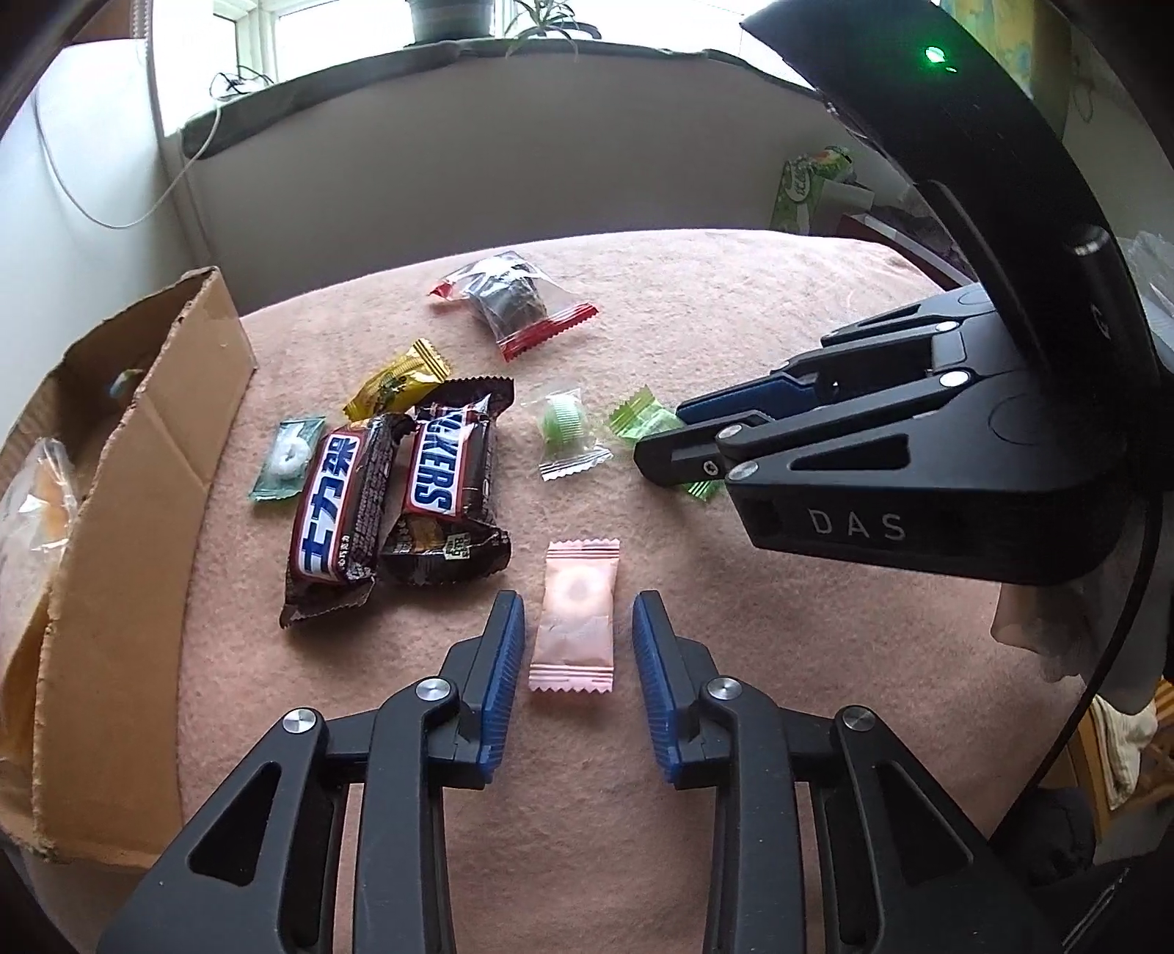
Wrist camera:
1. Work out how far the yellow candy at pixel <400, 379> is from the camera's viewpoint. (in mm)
162
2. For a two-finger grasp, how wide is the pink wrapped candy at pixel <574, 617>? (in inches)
0.8
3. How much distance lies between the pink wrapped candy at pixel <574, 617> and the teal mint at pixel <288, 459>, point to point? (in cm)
12.7
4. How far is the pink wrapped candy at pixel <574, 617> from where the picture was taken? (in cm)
12.0
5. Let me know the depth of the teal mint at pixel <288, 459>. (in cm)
15.2
